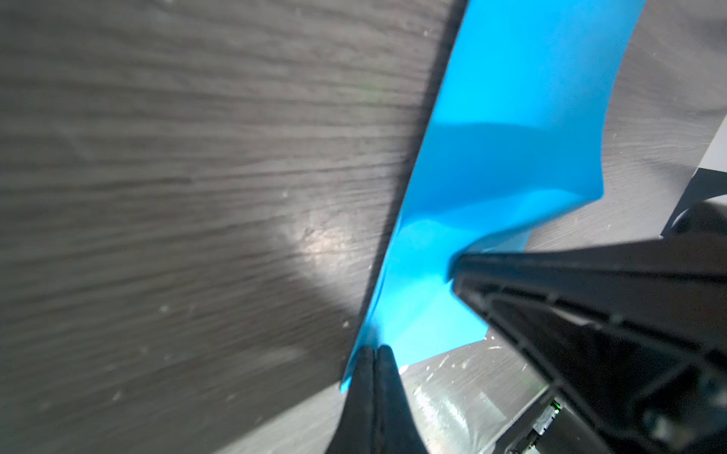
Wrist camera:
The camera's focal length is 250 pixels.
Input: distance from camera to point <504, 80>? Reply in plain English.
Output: The distance between the lens and point <504, 80> is 3.0 in.
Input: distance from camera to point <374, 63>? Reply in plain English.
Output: The distance between the lens and point <374, 63> is 2.3 in.
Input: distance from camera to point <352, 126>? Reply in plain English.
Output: The distance between the lens and point <352, 126> is 2.4 in.
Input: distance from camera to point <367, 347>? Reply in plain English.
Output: The distance between the lens and point <367, 347> is 3.5 in.
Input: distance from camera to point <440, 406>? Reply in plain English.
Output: The distance between the lens and point <440, 406> is 6.2 in.
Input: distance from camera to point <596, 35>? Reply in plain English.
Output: The distance between the lens and point <596, 35> is 3.6 in.
